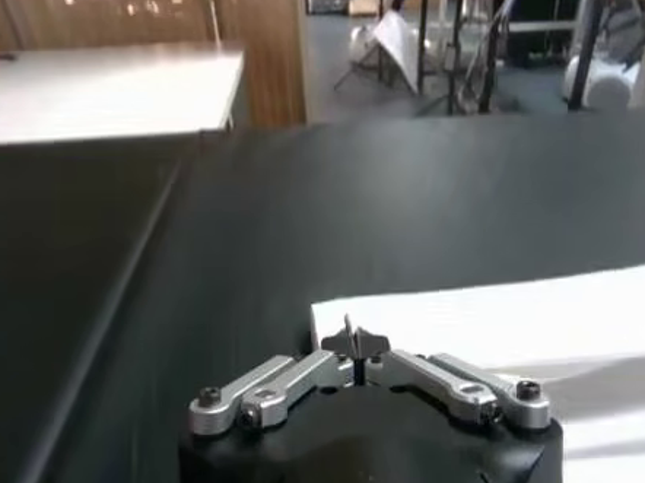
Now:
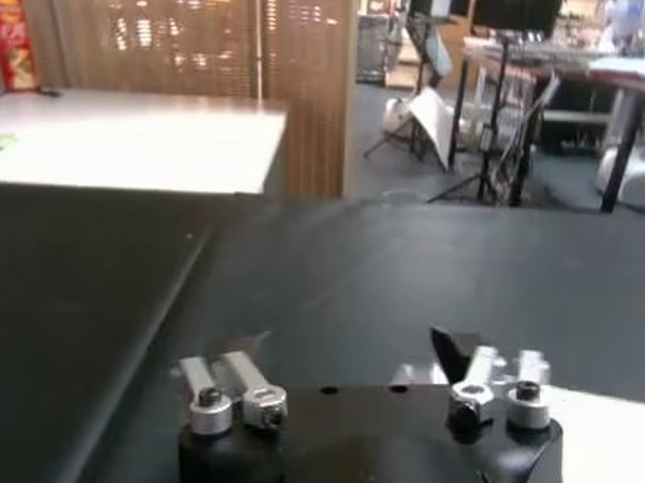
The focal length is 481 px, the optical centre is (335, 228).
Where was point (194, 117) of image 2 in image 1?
[153, 65]
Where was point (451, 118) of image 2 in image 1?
[417, 41]
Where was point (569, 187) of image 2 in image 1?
[537, 99]
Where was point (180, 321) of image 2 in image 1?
[162, 238]
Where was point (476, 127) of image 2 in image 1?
[441, 47]
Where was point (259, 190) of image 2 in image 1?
[222, 126]
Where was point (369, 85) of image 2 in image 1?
[333, 15]
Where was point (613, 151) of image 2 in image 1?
[577, 57]
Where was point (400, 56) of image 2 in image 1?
out of view
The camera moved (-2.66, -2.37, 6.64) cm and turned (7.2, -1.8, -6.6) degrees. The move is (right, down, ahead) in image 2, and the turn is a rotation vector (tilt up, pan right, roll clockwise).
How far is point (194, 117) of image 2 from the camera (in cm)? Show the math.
Same point in image 1: (153, 65)
Lens distortion: small
Without the rotation = (153, 65) rotated by (-7.2, 1.8, 6.6) degrees = (192, 113)
Disparity in y = 113 - 117 = -4 px, too small to triangulate
Depth by eye ≈ 91.3 cm
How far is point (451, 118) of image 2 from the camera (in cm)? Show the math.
Same point in image 1: (417, 41)
Lens distortion: small
Without the rotation = (417, 41) rotated by (-7.2, 1.8, 6.6) degrees = (446, 118)
Disparity in x = 446 - 451 = -5 px, too small to triangulate
Depth by eye ≈ 339.1 cm
